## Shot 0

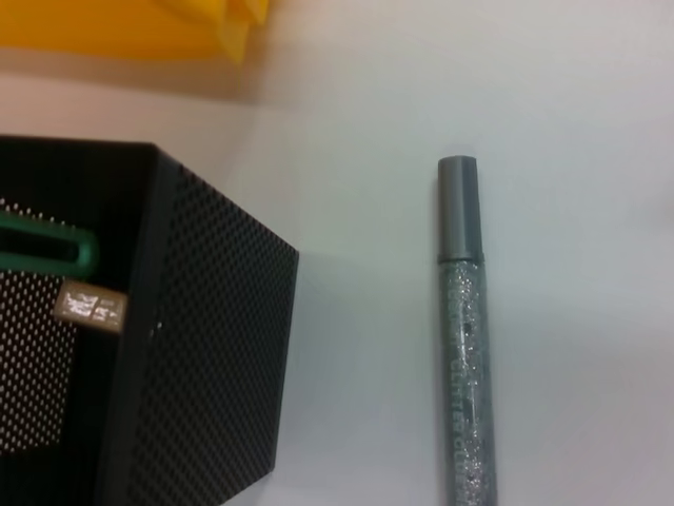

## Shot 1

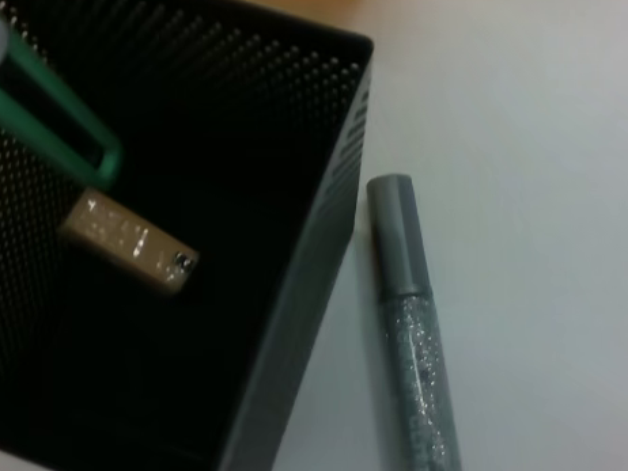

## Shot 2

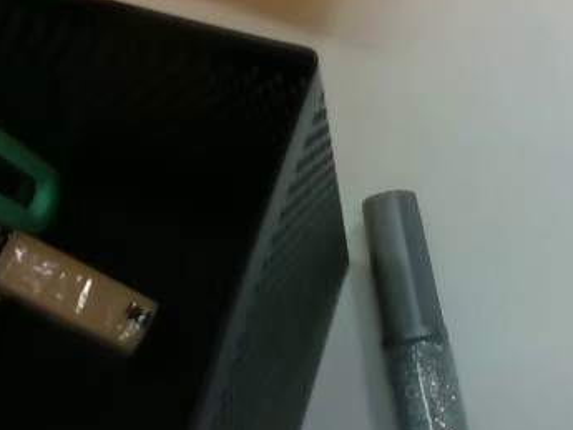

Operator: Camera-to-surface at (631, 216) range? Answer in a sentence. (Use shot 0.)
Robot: The camera sees the surface at (631, 216) at a depth of 19.3 centimeters.
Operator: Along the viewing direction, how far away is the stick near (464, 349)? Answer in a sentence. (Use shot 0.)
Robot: The stick near (464, 349) is at a depth of 18.9 centimeters.
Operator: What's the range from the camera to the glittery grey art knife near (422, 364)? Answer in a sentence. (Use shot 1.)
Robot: Measured from the camera, the glittery grey art knife near (422, 364) is 20.7 centimeters away.
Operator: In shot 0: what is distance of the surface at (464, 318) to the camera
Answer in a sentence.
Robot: The camera depth at the surface at (464, 318) is 18.9 centimeters.
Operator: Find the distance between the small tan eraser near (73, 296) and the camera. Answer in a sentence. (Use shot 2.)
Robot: Seen from the camera, the small tan eraser near (73, 296) lies at a depth of 19.9 centimeters.
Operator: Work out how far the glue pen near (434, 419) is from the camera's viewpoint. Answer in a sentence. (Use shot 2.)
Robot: The distance from the camera to the glue pen near (434, 419) comes out to 20.3 centimeters.
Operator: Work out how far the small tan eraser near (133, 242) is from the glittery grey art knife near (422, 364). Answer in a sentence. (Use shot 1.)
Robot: The actual distance between the small tan eraser near (133, 242) and the glittery grey art knife near (422, 364) is close to 7.7 centimeters.
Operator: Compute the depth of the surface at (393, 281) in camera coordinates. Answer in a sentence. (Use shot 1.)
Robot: Measured from the camera, the surface at (393, 281) is 21.0 centimeters away.
